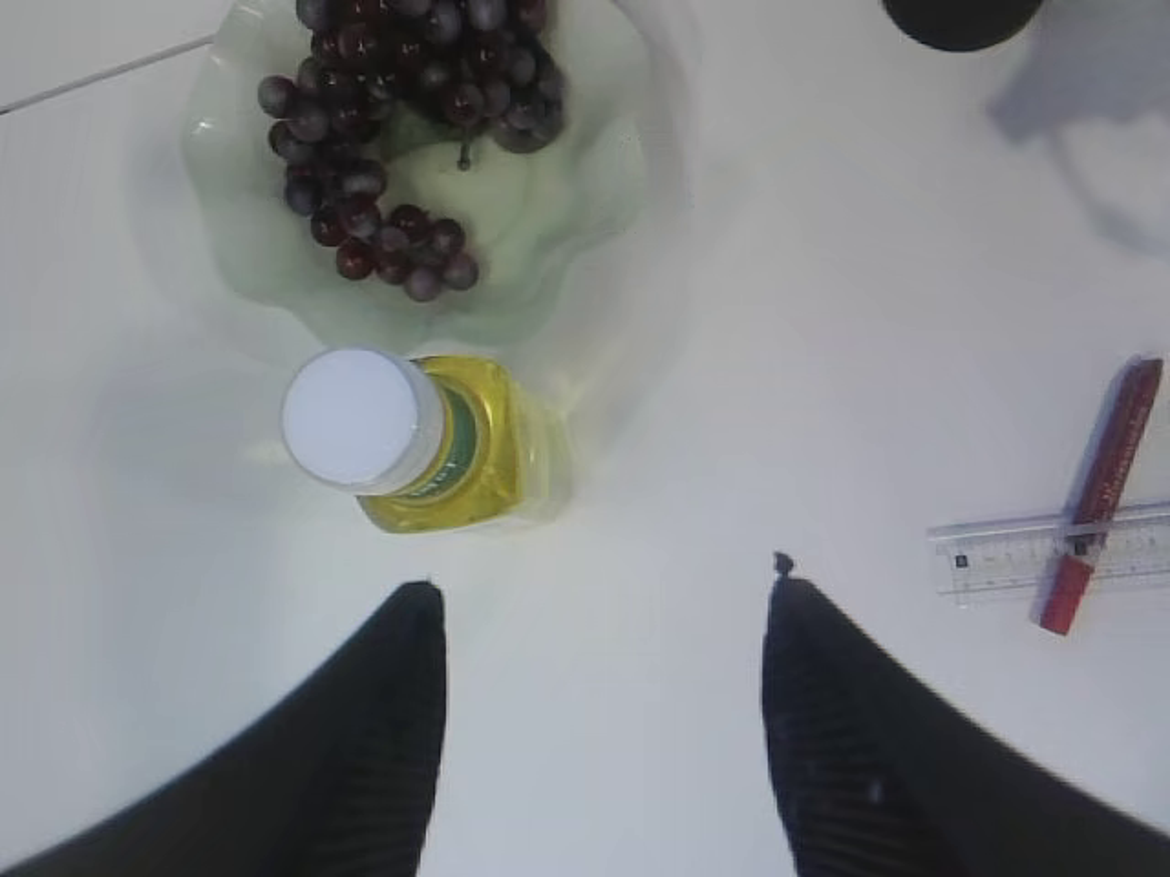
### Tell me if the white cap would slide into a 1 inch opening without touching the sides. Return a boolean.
False

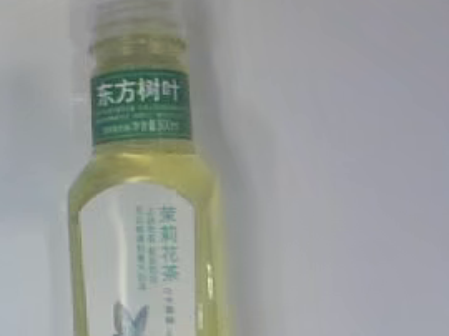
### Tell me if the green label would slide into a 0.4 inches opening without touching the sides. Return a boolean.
False

